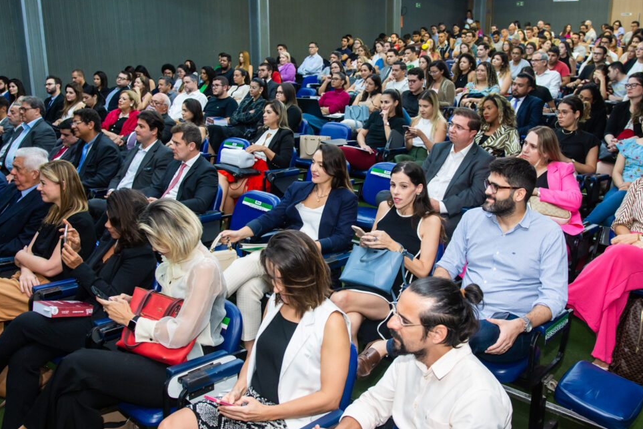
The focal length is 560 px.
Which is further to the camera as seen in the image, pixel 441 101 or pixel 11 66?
pixel 11 66

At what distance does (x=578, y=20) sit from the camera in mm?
18160

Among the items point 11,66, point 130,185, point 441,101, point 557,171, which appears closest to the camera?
point 557,171

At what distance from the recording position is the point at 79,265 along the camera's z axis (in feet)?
8.90

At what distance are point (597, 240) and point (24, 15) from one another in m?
9.56

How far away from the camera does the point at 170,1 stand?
11.8 meters

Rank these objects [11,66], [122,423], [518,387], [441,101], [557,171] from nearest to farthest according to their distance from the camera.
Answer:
[122,423] → [518,387] → [557,171] → [441,101] → [11,66]

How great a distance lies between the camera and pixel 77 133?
5076 mm

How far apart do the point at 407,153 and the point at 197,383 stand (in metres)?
3.65

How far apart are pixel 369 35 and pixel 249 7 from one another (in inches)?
204

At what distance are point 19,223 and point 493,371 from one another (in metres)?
3.05

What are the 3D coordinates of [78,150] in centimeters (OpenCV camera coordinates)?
(-230, -61, 525)

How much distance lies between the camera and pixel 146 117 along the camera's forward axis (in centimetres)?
464

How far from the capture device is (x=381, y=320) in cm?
282

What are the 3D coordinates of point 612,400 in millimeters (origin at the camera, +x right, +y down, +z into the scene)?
(1099, 703, 2110)

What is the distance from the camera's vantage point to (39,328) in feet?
8.41

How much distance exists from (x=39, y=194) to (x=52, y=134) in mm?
2580

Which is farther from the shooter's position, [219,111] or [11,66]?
[11,66]

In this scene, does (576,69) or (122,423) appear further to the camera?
(576,69)

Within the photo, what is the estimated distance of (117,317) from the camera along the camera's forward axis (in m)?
2.35

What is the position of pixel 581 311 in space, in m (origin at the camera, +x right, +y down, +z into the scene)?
(1.36, 0.51, 2.93)

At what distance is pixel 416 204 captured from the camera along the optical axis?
2.98m

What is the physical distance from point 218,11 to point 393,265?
446 inches
